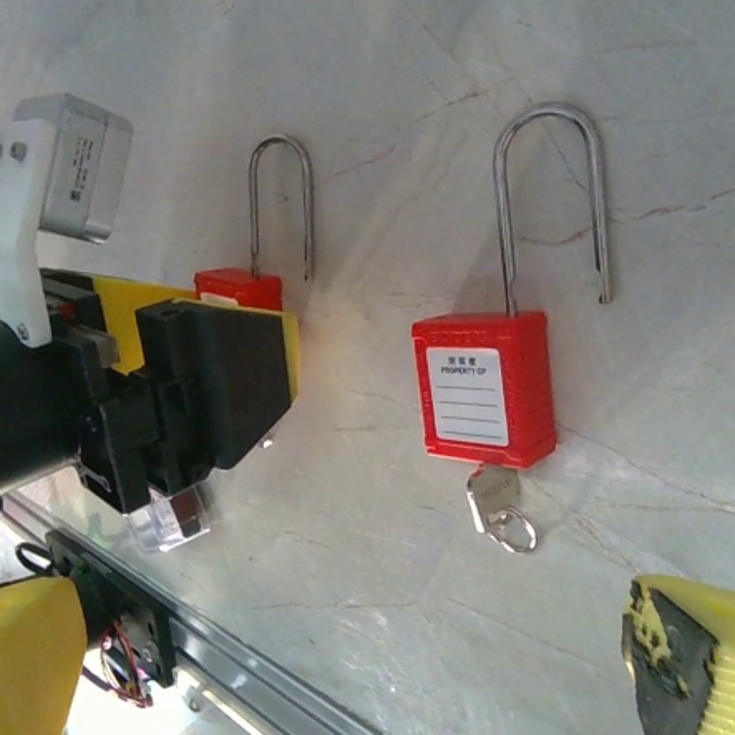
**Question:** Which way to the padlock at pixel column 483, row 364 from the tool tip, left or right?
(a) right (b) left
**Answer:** (a) right

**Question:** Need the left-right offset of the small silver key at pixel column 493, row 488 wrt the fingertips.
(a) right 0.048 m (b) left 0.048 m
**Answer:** (a) right 0.048 m

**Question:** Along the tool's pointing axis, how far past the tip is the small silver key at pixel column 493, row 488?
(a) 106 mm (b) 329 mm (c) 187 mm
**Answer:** (a) 106 mm

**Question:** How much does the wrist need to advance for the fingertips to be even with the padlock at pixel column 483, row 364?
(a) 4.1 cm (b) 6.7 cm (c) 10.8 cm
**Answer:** (c) 10.8 cm

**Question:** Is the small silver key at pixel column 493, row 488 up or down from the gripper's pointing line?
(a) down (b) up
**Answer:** (a) down

